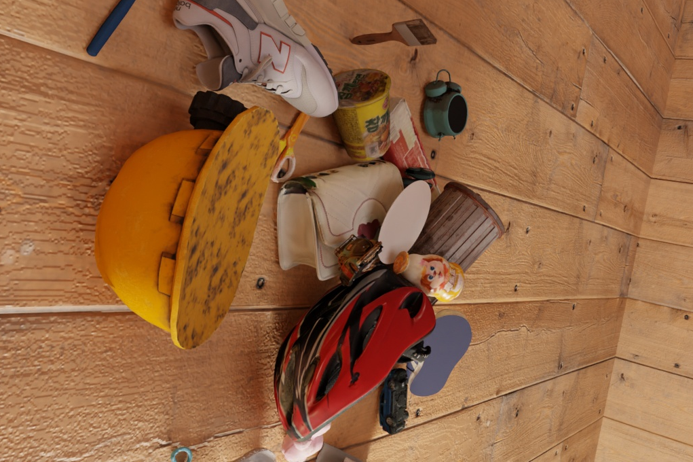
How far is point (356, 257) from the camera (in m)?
0.80
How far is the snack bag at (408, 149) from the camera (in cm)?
105.9
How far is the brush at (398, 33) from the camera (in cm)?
87.2
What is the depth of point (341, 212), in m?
0.85
